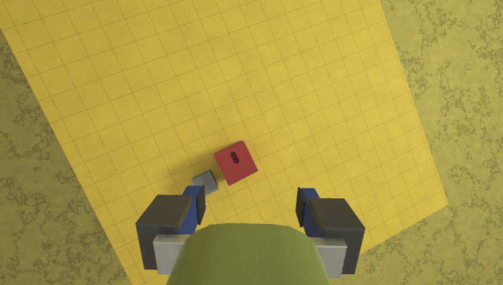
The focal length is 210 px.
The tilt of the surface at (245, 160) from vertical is 90 deg.
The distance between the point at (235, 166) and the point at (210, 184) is 6.9 centimeters.
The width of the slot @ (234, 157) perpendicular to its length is 1.1 centimeters.
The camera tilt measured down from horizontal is 81 deg.
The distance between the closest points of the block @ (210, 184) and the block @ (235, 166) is 2.2 centimeters.
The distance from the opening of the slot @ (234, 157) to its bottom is 1.1 centimeters.
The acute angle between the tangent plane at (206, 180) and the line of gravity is 90 deg.
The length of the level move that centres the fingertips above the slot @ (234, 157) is 1.1 centimeters.
